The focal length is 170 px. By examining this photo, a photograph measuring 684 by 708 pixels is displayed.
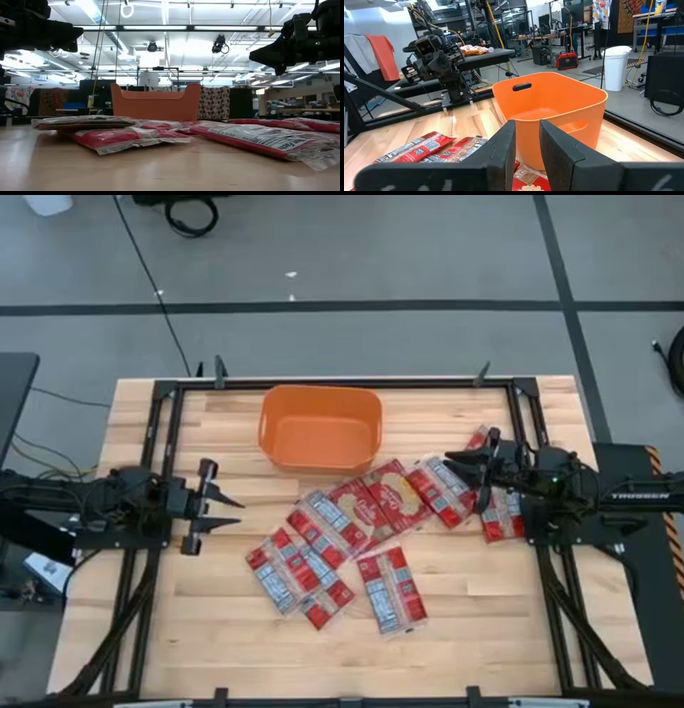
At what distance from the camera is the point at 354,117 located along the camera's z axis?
0.58 m

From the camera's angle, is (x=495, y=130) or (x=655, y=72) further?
(x=655, y=72)

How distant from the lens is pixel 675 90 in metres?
1.80

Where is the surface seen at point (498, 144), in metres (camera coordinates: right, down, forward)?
(-0.006, 0.020, 0.071)

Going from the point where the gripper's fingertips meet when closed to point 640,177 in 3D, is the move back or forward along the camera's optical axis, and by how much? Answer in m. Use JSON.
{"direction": "back", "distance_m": 0.075}

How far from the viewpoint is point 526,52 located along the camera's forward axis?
512.1 cm

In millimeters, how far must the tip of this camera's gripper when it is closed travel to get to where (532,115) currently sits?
410

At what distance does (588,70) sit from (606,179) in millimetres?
3771

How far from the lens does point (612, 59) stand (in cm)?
230.1

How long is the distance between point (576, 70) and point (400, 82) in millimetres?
3286

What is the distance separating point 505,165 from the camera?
0.205ft

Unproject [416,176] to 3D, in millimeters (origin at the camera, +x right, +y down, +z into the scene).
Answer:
(-19, 16, 34)

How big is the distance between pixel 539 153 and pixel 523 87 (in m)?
0.25

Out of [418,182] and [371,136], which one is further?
[371,136]

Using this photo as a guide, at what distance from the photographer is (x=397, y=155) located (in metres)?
0.41

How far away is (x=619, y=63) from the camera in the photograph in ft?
7.44

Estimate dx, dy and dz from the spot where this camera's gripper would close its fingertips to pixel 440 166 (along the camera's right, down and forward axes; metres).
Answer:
(-0.025, -0.004, -0.075)

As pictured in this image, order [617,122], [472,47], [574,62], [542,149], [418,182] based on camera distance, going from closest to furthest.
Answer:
[418,182]
[542,149]
[617,122]
[472,47]
[574,62]

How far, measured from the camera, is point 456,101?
2.251ft

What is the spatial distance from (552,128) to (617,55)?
2600 millimetres

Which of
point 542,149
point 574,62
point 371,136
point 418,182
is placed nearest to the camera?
point 418,182

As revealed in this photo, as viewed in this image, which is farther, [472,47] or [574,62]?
[574,62]

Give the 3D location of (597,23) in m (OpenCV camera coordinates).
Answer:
(1.935, -1.663, 3.875)

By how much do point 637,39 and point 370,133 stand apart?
4.60 metres

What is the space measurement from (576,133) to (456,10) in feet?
15.91

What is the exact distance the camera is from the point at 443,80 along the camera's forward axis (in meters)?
0.66

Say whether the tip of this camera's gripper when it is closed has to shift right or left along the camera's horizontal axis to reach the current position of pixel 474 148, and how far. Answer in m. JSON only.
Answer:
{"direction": "left", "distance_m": 0.101}
